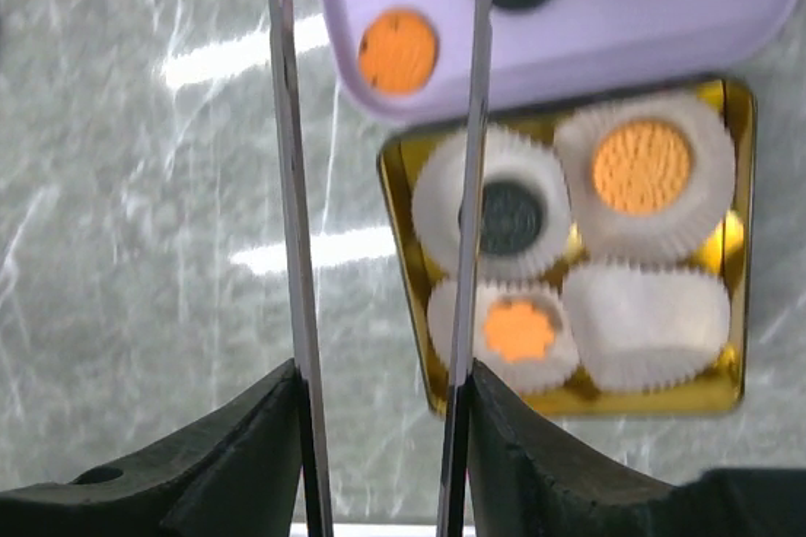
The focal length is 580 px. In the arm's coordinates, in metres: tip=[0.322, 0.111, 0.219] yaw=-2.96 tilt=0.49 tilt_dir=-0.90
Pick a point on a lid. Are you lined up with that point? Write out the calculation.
Lid: at (628, 19)
Spot straight below the gripper: (482, 189)
Gap right in the image ≈ 0.065 m
Gap up in the image ≈ 0.084 m
Image right, in the arm's axes = (cos(yaw), sin(yaw)) = (cos(-2.96), sin(-2.96)) = (-0.984, -0.181)
Image up, in the arm's axes = (-sin(yaw), cos(yaw)) = (0.181, -0.984)
Move = gap right · image right + gap up · image up = 0.065 · (-0.984, -0.181) + 0.084 · (0.181, -0.984) = (-0.049, -0.094) m
Goal = tip + move = (0.322, 0.111) + (-0.049, -0.094) = (0.273, 0.017) m
Length of the move = √((-0.049)² + (-0.094)²) = 0.106 m
Lined up (within 0.02 m)? 0.106 ≥ 0.02, so no
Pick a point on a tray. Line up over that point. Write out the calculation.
Tray: at (716, 391)
Spot straight below the gripper: (482, 189)
Gap right in the image ≈ 0.138 m
Gap up in the image ≈ -0.102 m
Image right, in the arm's axes = (cos(yaw), sin(yaw)) = (cos(-2.96), sin(-2.96)) = (-0.984, -0.181)
Image up, in the arm's axes = (-sin(yaw), cos(yaw)) = (0.181, -0.984)
Move = gap right · image right + gap up · image up = 0.138 · (-0.984, -0.181) + (-0.102) · (0.181, -0.984) = (-0.154, 0.075) m
Goal = tip + move = (0.322, 0.111) + (-0.154, 0.075) = (0.168, 0.186) m
Length of the move = √((-0.154)² + 0.075²) = 0.171 m
Lined up before the move (within 0.02 m)? 0.171 ≥ 0.02, so no
